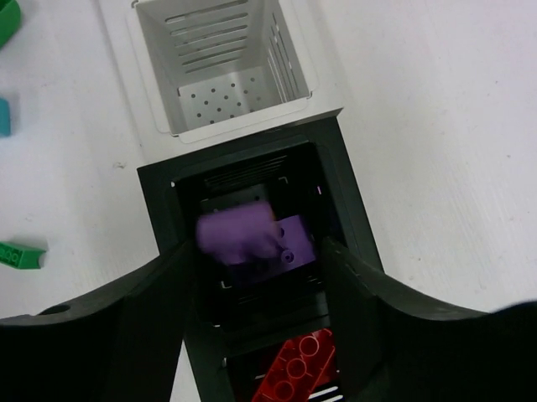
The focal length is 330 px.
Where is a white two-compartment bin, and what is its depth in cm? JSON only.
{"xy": [215, 71], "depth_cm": 26.9}
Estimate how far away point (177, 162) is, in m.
0.166
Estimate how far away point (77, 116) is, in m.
0.290
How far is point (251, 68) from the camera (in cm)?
27.9
